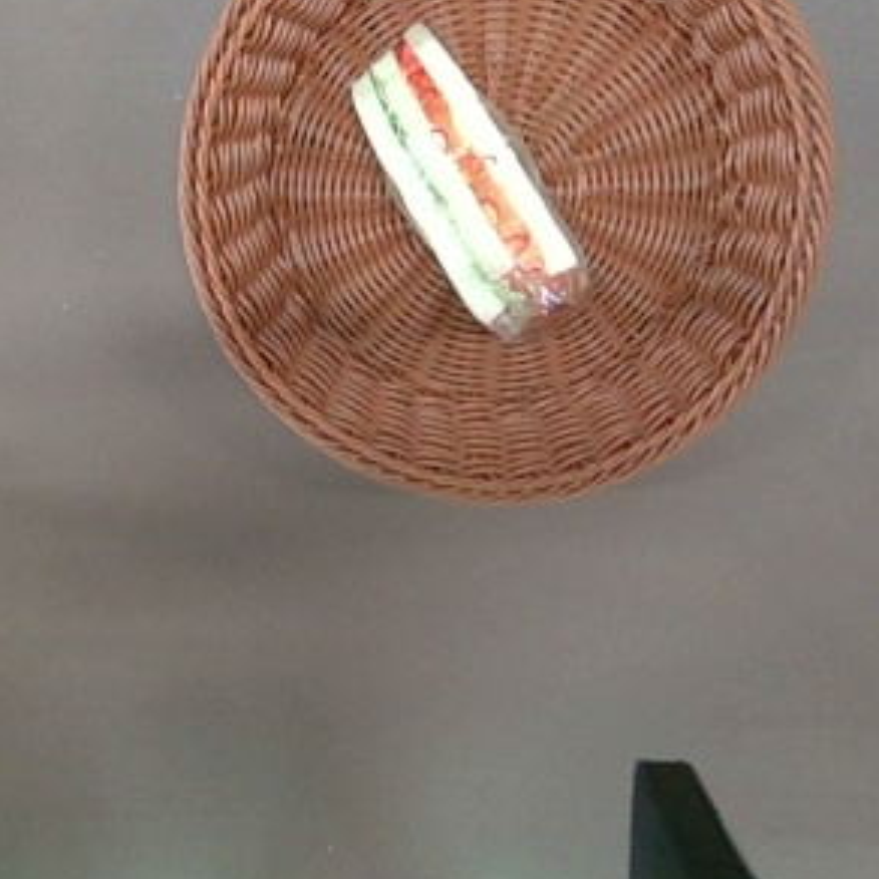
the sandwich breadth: 5.4 centimetres
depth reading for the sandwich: 48.7 centimetres
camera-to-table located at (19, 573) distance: 66.2 centimetres
